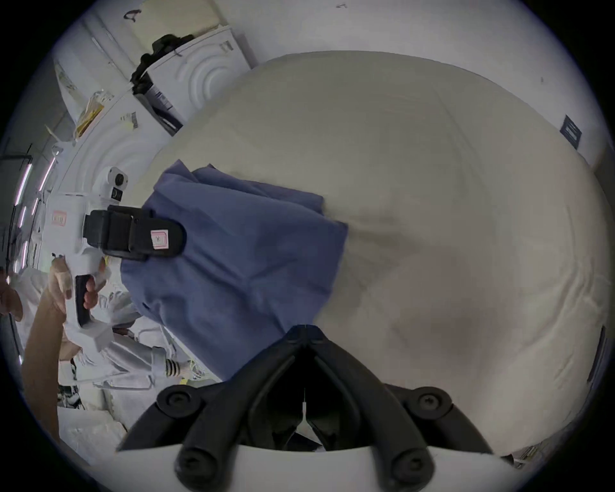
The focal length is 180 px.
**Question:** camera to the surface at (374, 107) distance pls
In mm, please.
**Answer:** about 241 mm

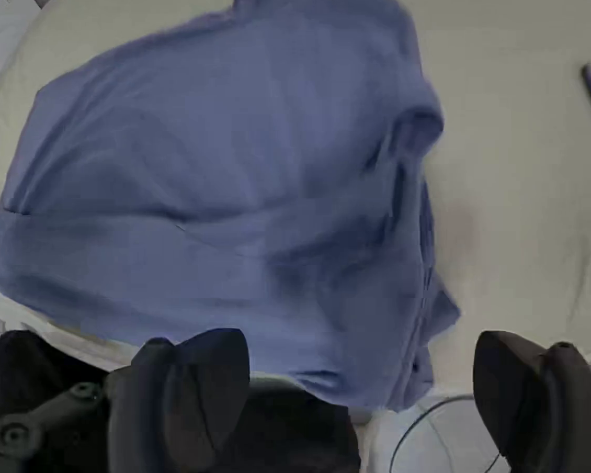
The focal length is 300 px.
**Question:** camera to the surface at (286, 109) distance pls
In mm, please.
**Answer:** about 248 mm

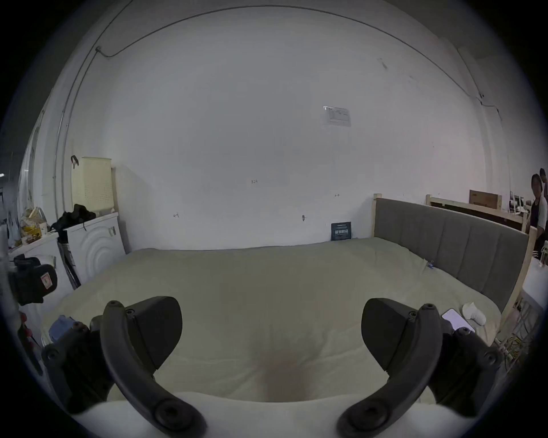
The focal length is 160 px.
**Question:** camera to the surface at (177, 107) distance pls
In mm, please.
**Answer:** about 955 mm

